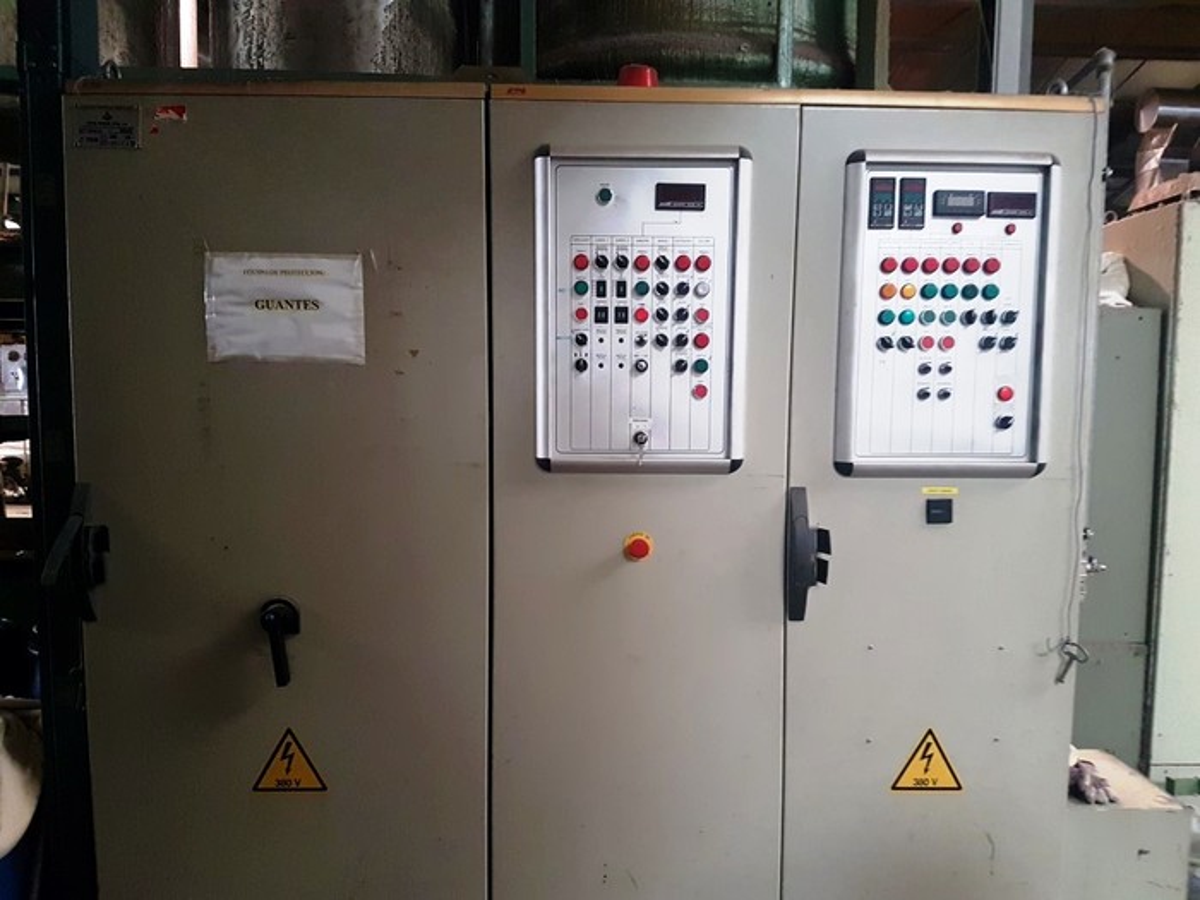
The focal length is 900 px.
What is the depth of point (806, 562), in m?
1.774
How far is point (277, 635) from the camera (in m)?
1.750
